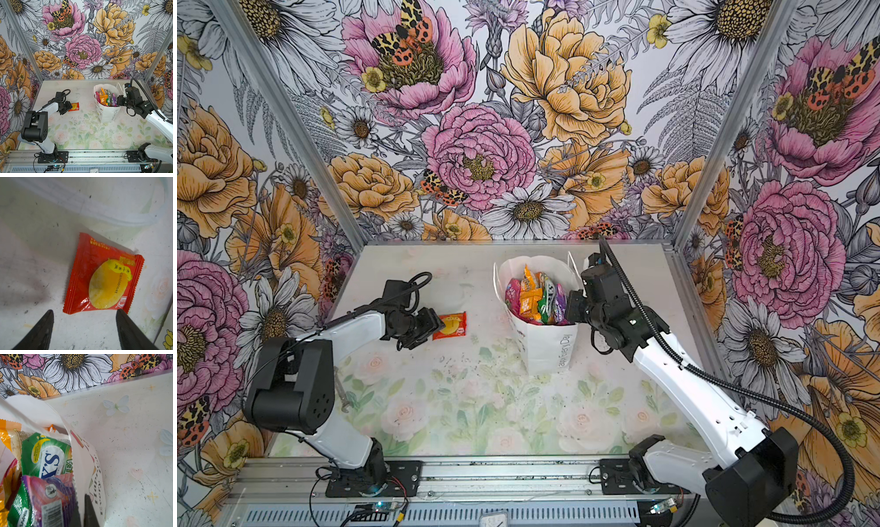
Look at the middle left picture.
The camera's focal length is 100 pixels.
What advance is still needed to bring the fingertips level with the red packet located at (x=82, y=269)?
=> roughly 2.8 cm
